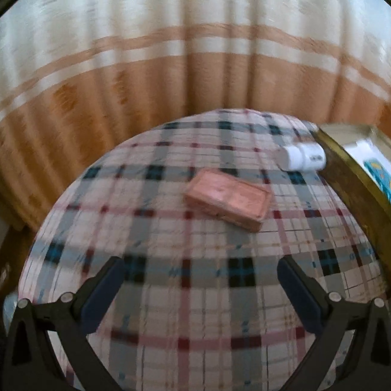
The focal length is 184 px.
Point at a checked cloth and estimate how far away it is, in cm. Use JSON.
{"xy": [176, 301], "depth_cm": 11.6}
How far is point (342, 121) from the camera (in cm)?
32.5
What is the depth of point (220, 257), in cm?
13.8
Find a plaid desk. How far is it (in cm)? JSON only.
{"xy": [194, 301], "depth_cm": 11.6}
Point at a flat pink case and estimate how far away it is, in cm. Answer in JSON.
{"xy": [228, 199], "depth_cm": 15.4}
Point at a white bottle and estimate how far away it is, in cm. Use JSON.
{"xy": [303, 156], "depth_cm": 17.9}
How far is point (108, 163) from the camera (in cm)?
20.5
